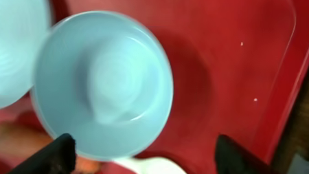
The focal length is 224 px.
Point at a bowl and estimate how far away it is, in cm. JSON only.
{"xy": [101, 83], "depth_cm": 22.4}
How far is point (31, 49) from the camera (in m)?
0.248
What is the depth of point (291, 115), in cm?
18.1
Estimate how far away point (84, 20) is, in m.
0.196
